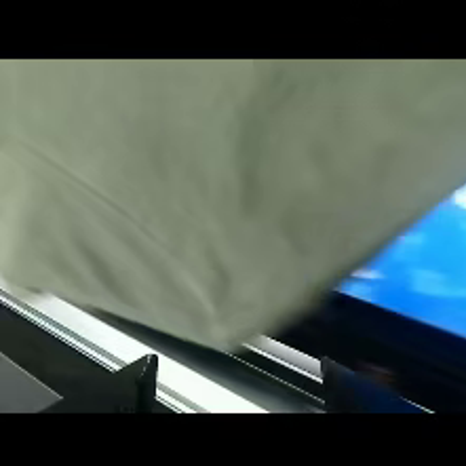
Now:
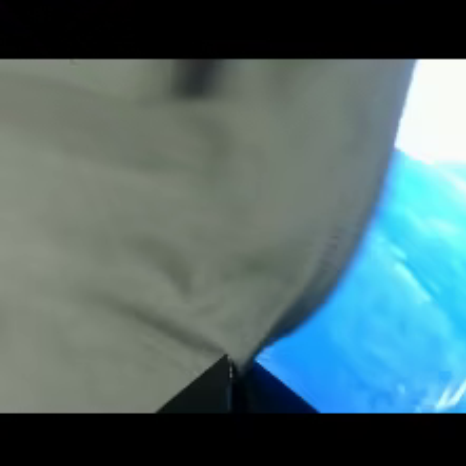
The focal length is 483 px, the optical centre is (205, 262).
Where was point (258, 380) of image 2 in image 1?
on the gripper
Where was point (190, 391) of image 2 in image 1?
on the gripper
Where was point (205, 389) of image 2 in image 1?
on the gripper
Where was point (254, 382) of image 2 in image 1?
on the gripper
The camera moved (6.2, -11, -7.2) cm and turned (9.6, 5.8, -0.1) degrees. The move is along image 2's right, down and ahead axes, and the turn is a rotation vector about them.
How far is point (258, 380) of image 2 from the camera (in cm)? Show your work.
Match in image 1: it moves with the camera, so can't triangulate
Depth ≈ 13.9 cm
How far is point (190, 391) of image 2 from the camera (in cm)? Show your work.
Match in image 1: it moves with the camera, so can't triangulate
Depth ≈ 13.0 cm
